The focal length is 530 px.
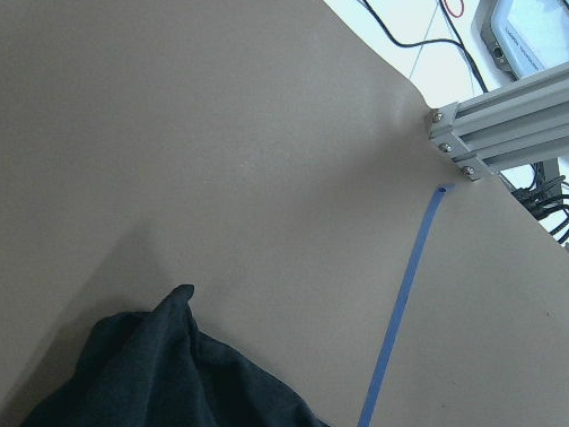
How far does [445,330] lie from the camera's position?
1.363 feet

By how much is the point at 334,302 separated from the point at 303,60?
0.171m

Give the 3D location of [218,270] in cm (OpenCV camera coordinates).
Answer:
(-3.9, 3.4, 30.9)

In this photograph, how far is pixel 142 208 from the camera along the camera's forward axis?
29.0cm

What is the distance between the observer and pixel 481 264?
45.5 centimetres

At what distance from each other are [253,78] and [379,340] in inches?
7.94

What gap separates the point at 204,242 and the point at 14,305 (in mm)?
104

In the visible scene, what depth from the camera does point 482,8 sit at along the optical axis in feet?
2.371

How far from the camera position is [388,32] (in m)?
0.604

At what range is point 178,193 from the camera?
30.3 cm

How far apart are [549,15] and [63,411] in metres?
0.830

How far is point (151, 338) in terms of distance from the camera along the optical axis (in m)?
0.265

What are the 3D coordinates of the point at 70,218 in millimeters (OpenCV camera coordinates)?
(-109, 3, 268)

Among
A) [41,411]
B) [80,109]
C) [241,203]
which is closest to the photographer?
[41,411]

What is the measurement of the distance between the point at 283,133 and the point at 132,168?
109 mm

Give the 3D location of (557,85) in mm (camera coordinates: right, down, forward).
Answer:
(183, -86, 352)

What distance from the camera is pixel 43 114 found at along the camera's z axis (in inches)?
10.53

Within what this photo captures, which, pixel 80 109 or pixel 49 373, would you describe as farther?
pixel 80 109

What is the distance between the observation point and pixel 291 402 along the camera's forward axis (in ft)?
1.006

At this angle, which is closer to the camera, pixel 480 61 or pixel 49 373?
pixel 49 373

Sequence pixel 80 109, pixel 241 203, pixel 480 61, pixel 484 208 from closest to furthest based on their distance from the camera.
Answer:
pixel 80 109, pixel 241 203, pixel 484 208, pixel 480 61

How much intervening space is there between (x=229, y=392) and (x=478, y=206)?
28.8cm

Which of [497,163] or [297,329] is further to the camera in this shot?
[497,163]
